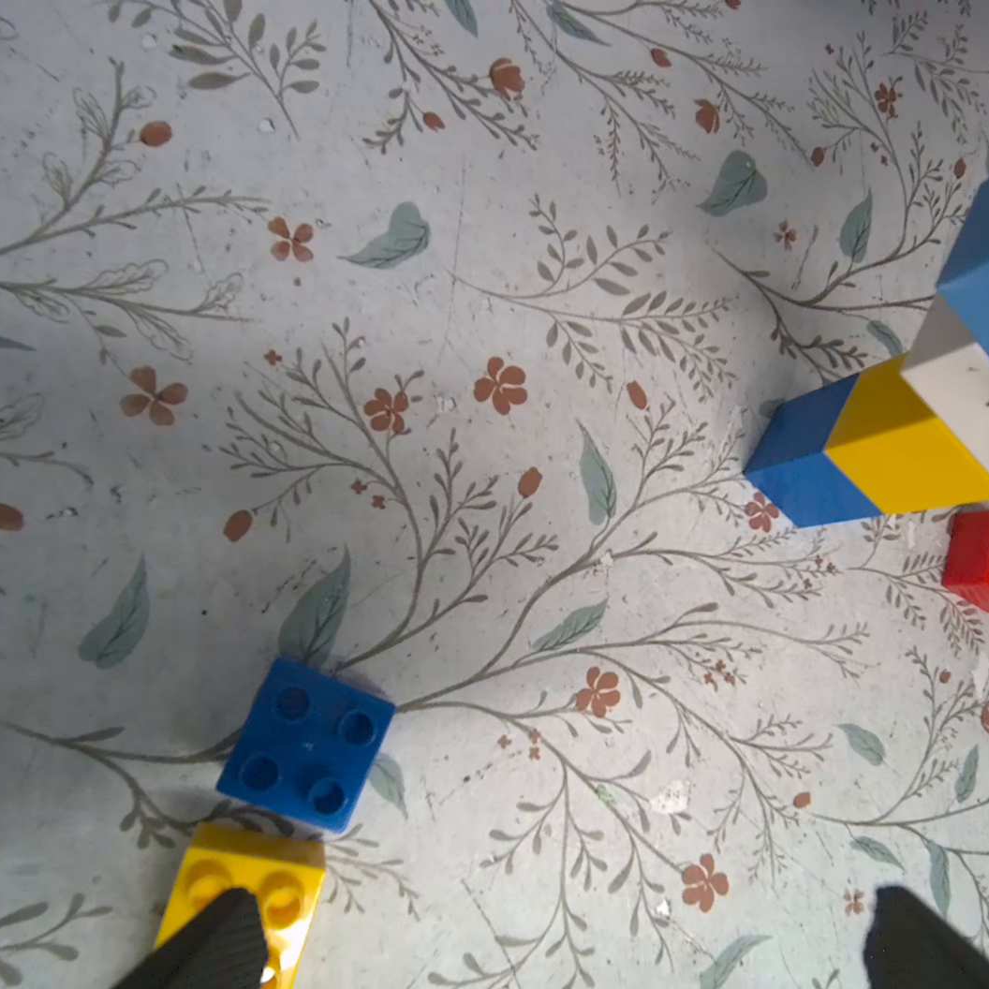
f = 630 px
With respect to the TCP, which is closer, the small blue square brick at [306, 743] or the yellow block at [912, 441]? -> small blue square brick
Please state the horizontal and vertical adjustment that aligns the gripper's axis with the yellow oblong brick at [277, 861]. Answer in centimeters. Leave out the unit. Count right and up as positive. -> [-6.7, -3.9]
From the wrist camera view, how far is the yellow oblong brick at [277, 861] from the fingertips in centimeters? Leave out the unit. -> 8.8
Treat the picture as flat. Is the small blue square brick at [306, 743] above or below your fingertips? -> above
